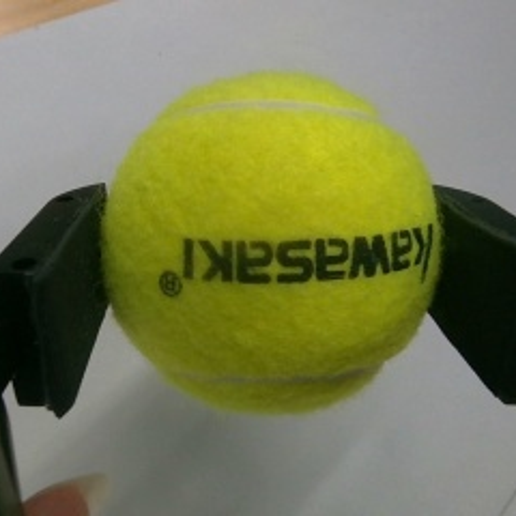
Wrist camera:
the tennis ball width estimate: 52 mm
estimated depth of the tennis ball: 62 mm
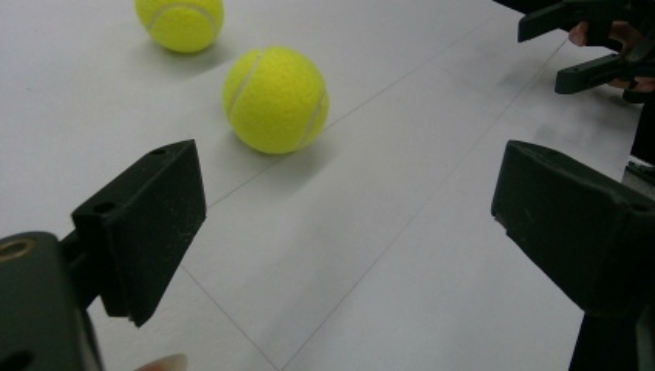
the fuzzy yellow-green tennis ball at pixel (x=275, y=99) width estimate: 61 mm
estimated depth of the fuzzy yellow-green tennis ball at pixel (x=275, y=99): 186 mm
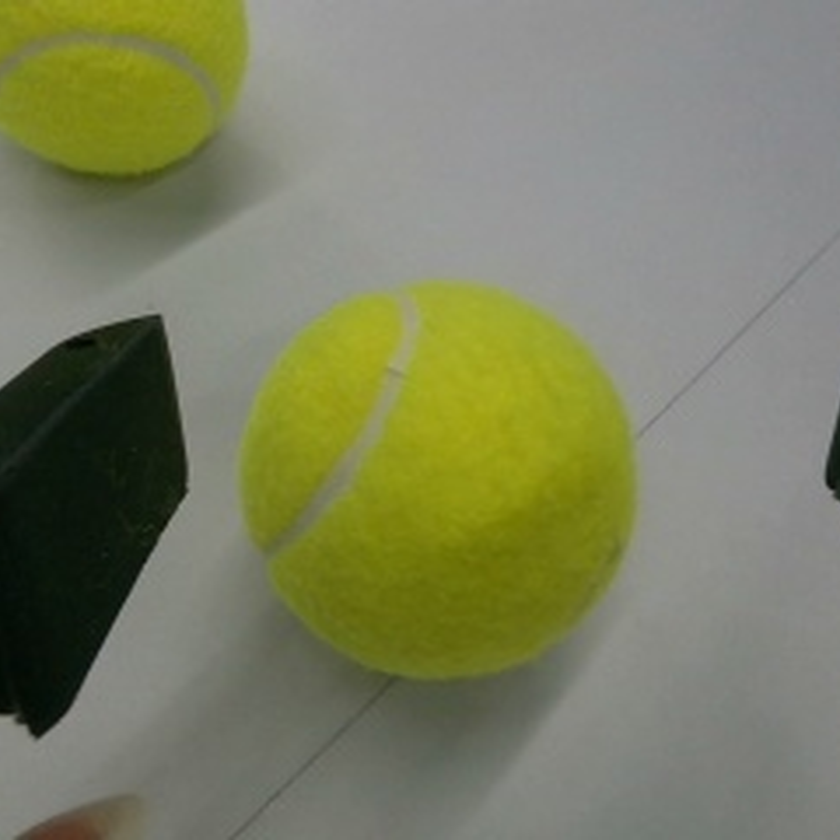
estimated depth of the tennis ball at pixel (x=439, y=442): 101 mm
